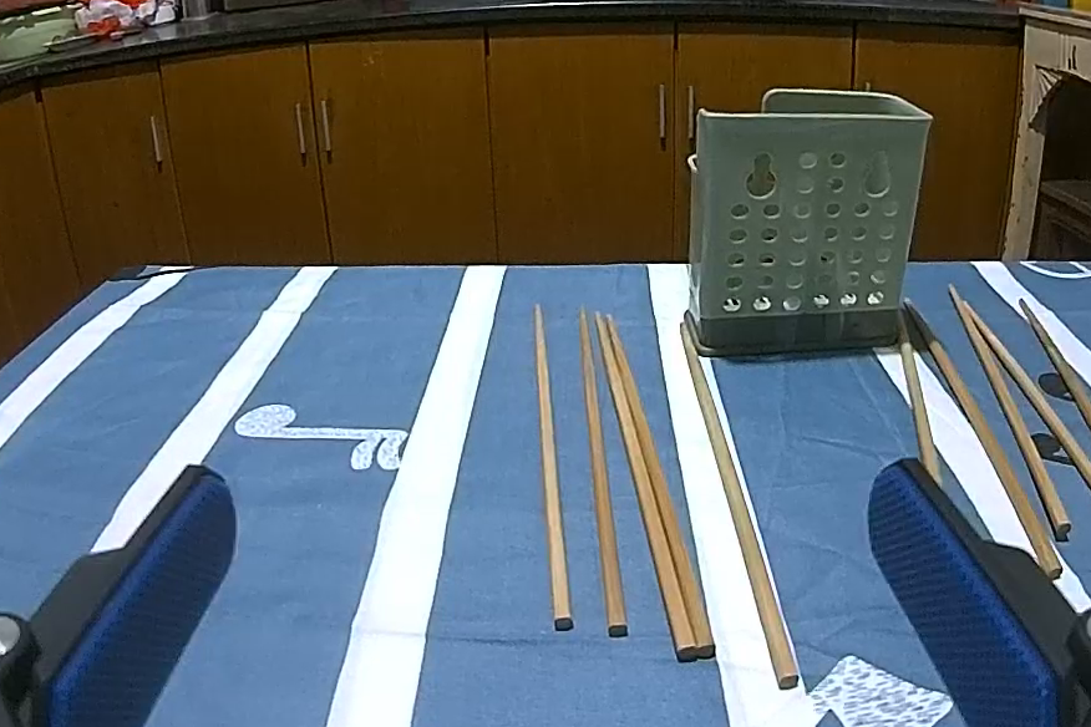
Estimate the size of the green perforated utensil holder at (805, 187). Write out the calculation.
True size ≈ 15.9 cm
Edge pixels: (804, 350), (813, 90)
Size in the image = √((813 - 804)² + (350 - 90)²) = 260 px
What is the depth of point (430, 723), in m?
0.218
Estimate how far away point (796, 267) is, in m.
0.425
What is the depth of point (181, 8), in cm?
198.1
